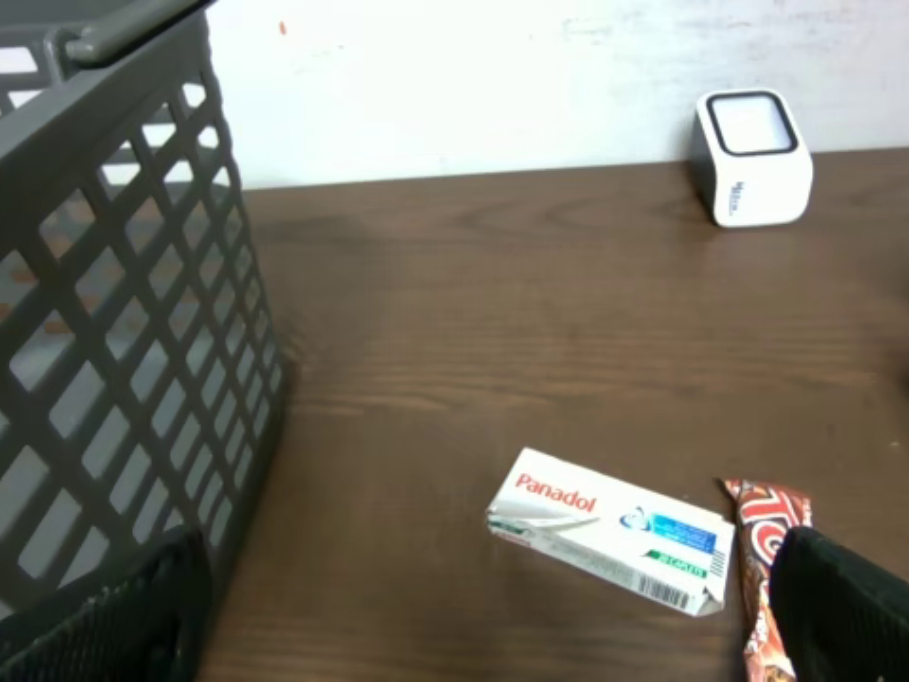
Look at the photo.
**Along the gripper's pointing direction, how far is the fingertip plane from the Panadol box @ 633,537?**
18.0 cm in the pointing direction.

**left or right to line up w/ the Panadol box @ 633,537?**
The Panadol box @ 633,537? right.

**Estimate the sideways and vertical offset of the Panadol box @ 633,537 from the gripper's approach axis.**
You'd move 7.6 cm right and 16.7 cm down.

